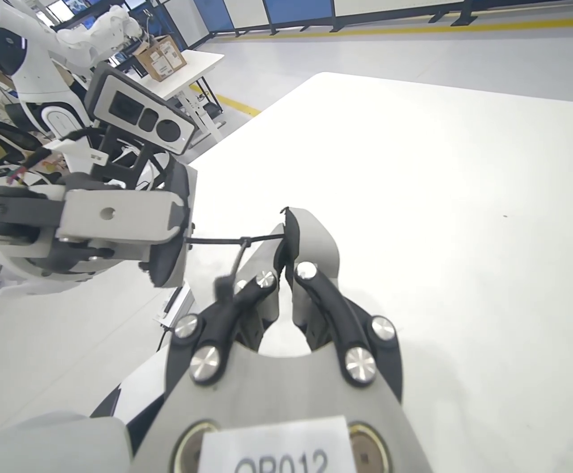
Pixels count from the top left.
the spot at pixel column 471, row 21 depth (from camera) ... 1726 mm
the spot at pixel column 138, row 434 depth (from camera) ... 535 mm
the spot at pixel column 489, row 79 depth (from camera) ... 1321 mm
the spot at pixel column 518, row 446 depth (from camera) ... 143 mm
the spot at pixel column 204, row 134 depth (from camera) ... 2134 mm
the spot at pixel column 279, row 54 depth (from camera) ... 2769 mm
